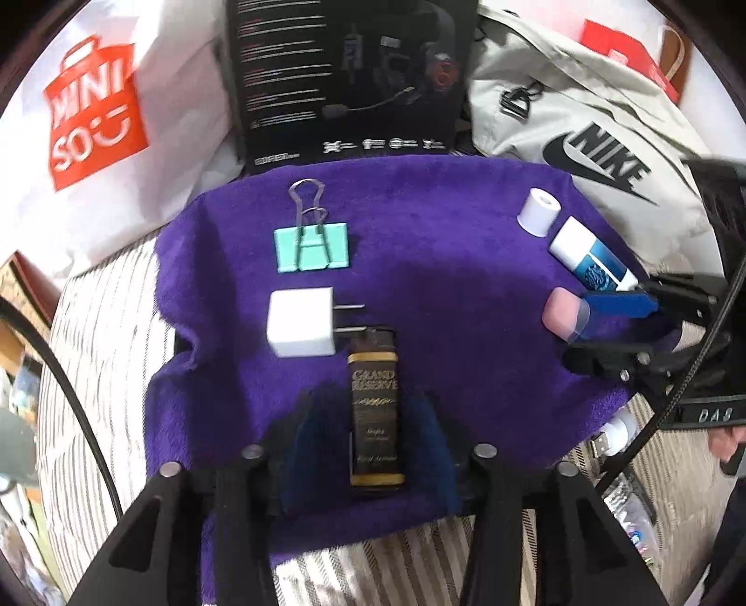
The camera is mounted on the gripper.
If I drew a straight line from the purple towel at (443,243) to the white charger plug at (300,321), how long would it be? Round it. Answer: 5 inches
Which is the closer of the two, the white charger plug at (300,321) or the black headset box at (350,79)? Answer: the white charger plug
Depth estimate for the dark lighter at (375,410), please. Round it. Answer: 5 inches
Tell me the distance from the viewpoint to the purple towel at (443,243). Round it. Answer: 7 inches
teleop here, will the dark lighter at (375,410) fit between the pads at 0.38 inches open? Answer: no
